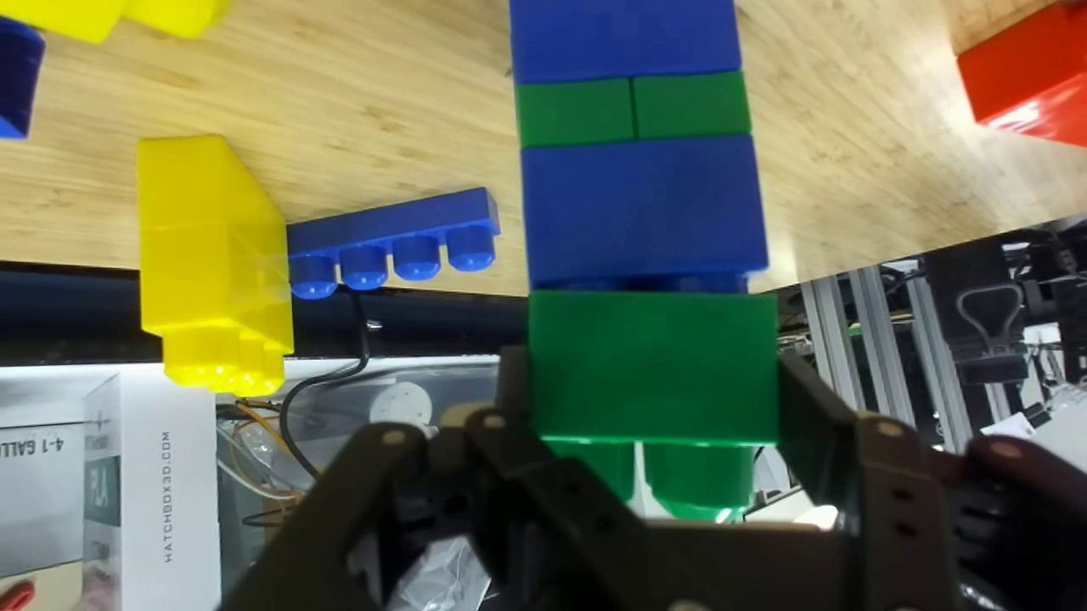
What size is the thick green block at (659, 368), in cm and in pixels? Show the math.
True span ≈ 6.0 cm
Endpoints: (530, 366), (776, 370)
Apparent span = sqrt((776 - 530)^2 + (370 - 366)^2) = 246 px
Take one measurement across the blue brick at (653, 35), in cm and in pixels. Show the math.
True span ≈ 6.4 cm
Endpoints: (511, 42), (737, 32)
Apparent span = sqrt((737 - 511)^2 + (42 - 32)^2) = 226 px
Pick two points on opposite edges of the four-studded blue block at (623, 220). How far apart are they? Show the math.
True span ≈ 6.4 cm
Endpoints: (525, 226), (762, 212)
Apparent span = sqrt((762 - 525)^2 + (226 - 212)^2) = 237 px
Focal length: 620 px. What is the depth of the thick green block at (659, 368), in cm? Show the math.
Distance = focal length * true span / apparent span = 620 * 6.0 / 246 = 15.1 cm
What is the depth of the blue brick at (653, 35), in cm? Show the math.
Distance = focal length * true span / apparent span = 620 * 6.4 / 226 = 17.6 cm
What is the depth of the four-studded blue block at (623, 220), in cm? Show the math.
Distance = focal length * true span / apparent span = 620 * 6.4 / 237 = 16.7 cm
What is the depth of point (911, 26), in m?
0.24
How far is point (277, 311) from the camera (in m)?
0.29
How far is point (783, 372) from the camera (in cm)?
15.5
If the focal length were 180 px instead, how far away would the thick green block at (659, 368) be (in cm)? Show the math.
Distance = focal length * true span / apparent span = 180 * 6.0 / 246 = 4.4 cm
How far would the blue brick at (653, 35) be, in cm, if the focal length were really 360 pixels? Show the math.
Distance = focal length * true span / apparent span = 360 * 6.4 / 226 = 10.2 cm
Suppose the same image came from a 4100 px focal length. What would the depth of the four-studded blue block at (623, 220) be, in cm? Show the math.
Distance = focal length * true span / apparent span = 4100 * 6.4 / 237 = 110.7 cm
